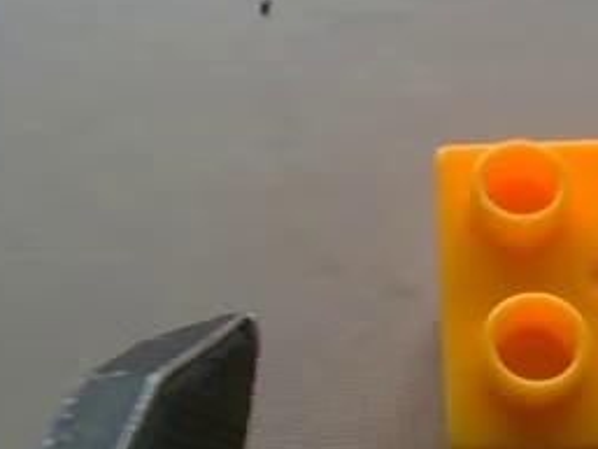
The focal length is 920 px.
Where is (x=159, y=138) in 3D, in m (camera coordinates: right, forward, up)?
(-0.023, 0.162, 0.014)

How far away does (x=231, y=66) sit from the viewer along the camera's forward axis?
169 millimetres

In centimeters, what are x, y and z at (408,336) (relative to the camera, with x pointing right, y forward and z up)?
(1.6, 13.2, -1.6)

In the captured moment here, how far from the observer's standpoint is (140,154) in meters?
0.160

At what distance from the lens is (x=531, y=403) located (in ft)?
0.281

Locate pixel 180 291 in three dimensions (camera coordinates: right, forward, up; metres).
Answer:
(-0.017, 0.143, -0.010)

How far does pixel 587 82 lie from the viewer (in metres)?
0.155

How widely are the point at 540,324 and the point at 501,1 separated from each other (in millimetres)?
95

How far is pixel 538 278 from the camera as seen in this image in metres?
0.094

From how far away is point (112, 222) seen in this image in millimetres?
153

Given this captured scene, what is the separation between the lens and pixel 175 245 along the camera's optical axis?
14.8 centimetres

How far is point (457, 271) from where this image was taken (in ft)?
0.317

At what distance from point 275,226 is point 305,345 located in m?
0.022

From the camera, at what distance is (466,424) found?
0.088 metres
